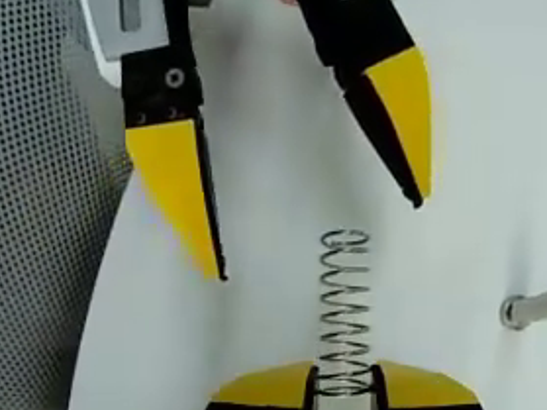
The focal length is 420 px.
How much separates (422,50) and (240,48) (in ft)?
0.35

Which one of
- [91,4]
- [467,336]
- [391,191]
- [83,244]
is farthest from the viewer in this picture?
[83,244]

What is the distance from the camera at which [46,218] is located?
0.20 metres

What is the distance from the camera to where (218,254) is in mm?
123

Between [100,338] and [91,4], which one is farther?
[100,338]

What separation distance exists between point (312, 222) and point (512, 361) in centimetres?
11.5

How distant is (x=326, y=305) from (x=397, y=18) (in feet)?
0.39

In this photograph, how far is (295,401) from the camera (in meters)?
0.09

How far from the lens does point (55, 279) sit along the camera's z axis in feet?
0.67

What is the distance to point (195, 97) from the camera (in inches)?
4.42

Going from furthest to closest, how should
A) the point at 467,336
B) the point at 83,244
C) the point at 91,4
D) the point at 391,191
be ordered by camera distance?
1. the point at 83,244
2. the point at 391,191
3. the point at 467,336
4. the point at 91,4

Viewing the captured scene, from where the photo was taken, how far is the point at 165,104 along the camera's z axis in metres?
0.11

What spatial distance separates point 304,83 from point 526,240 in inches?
5.58

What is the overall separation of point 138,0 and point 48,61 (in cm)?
10.4

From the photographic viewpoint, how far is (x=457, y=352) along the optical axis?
163mm

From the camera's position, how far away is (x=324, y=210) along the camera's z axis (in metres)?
0.19

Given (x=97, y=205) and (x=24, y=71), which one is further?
(x=97, y=205)

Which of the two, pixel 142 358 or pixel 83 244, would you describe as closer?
pixel 142 358

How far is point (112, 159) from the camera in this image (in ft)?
0.76

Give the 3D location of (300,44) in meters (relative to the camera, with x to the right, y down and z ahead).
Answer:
(0.014, -0.093, 0.227)

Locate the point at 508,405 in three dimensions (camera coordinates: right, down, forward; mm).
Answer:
(103, 93, 151)

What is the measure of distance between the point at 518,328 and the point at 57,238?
23.6 cm

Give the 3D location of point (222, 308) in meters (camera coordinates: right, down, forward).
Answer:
(-0.023, 0.046, 0.181)
